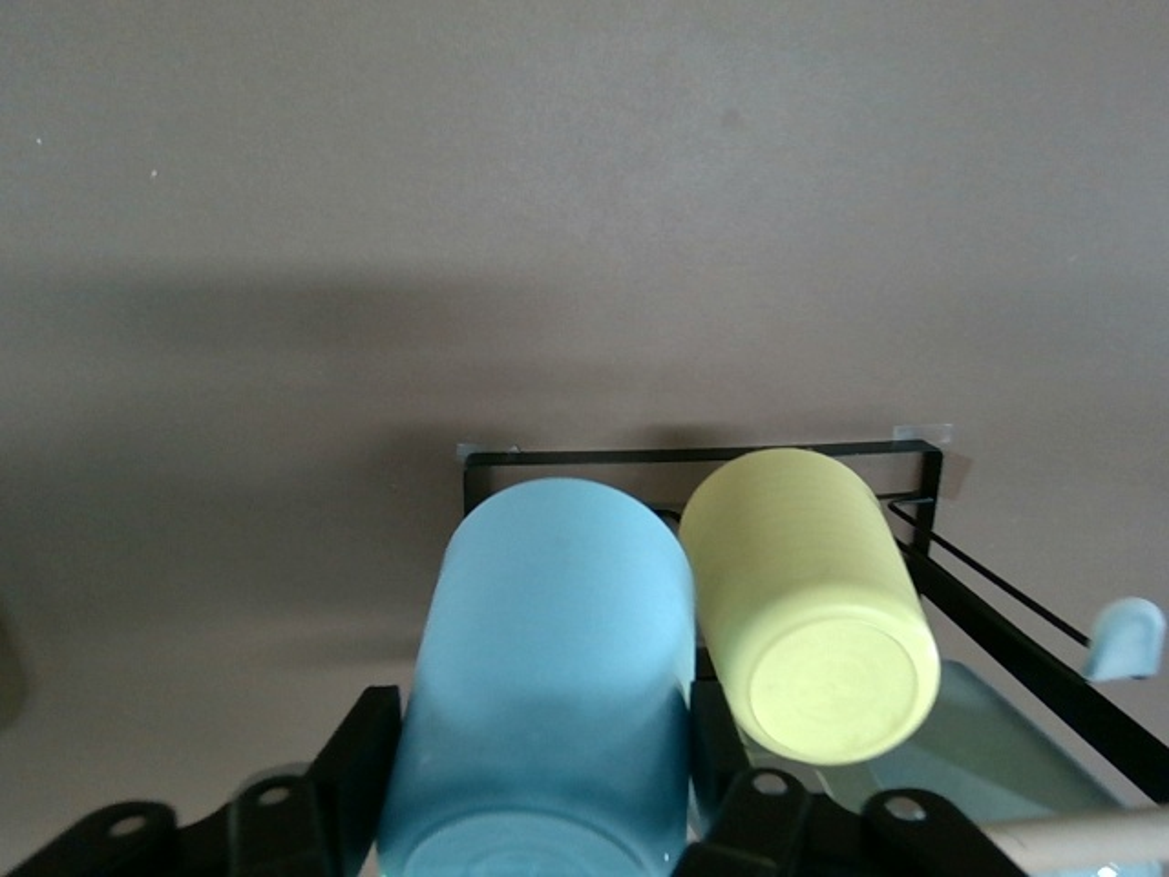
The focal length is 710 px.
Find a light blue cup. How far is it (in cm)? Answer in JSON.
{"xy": [541, 766], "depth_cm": 11.4}
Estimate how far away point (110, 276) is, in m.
0.278
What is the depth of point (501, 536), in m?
0.161
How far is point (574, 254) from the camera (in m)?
0.300
